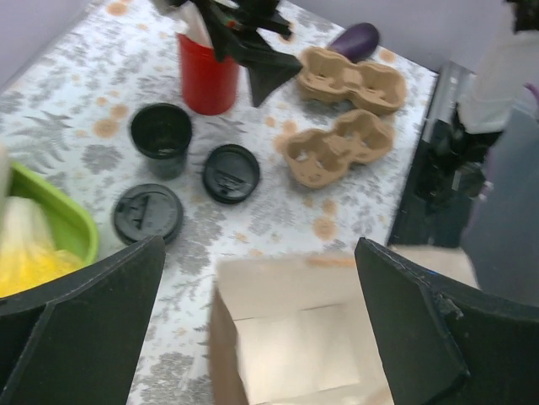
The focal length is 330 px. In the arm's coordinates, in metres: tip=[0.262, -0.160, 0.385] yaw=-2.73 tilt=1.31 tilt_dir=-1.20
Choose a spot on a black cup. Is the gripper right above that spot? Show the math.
Black cup: pixel (162, 128)
Where the gripper would land: (223, 321)
Gap right in the image ≈ -0.116 m
Gap up in the image ≈ 0.277 m
Image right, in the arm's axes = (cos(yaw), sin(yaw)) = (cos(-2.73), sin(-2.73)) = (-0.916, -0.400)
Image up, in the arm's axes = (-sin(yaw), cos(yaw)) = (0.400, -0.916)
Move = gap right × image right + gap up × image up = -0.116 × (-0.916, -0.400) + 0.277 × (0.400, -0.916) = (0.217, -0.207) m
Goal = tip + move = (0.262, -0.160) + (0.217, -0.207) = (0.479, -0.367) m
Length of the move = √(0.217² + (-0.207)²) = 0.300 m
Lined up (within 0.02 m)? 0.300 ≥ 0.02, so no
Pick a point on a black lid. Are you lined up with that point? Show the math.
Black lid: pixel (231, 176)
Where the gripper would land: (223, 321)
Gap right in the image ≈ -0.002 m
Gap up in the image ≈ 0.217 m
Image right, in the arm's axes = (cos(yaw), sin(yaw)) = (cos(-2.73), sin(-2.73)) = (-0.916, -0.400)
Image up, in the arm's axes = (-sin(yaw), cos(yaw)) = (0.400, -0.916)
Move = gap right × image right + gap up × image up = -0.002 × (-0.916, -0.400) + 0.217 × (0.400, -0.916) = (0.089, -0.198) m
Goal = tip + move = (0.262, -0.160) + (0.089, -0.198) = (0.351, -0.358) m
Length of the move = √(0.089² + (-0.198)²) = 0.217 m
Lined up (within 0.02 m)? 0.217 ≥ 0.02, so no
